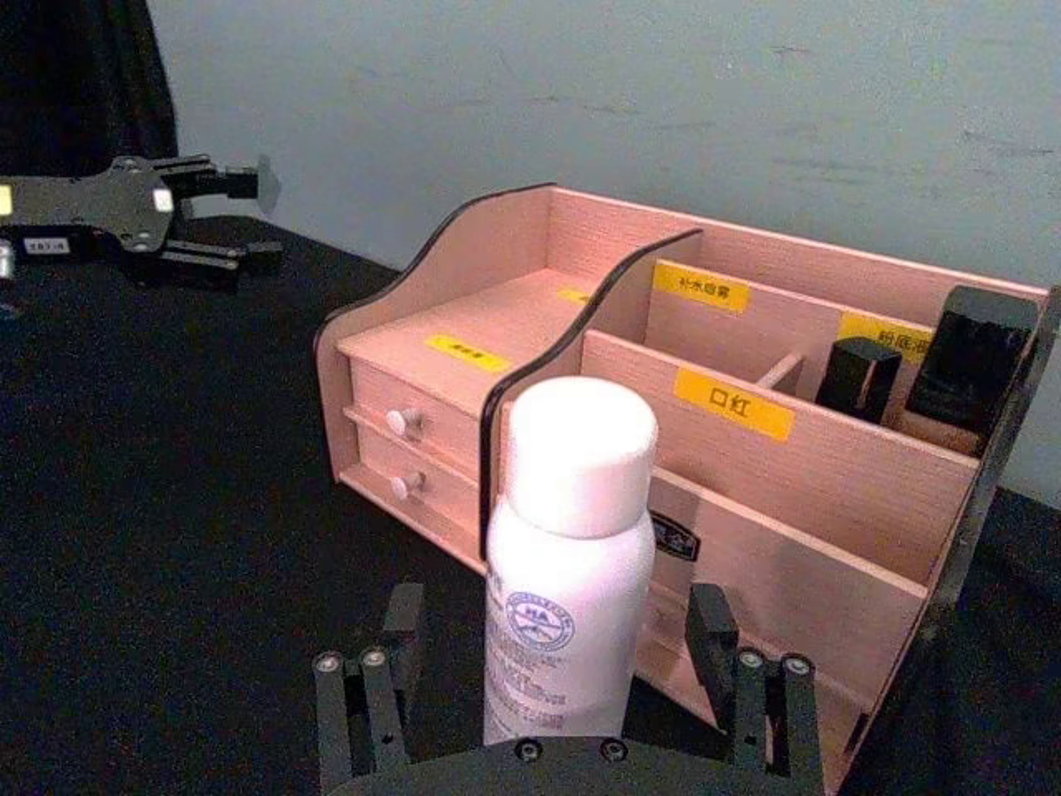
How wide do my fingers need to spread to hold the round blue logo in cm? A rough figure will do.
2
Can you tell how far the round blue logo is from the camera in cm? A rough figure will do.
16
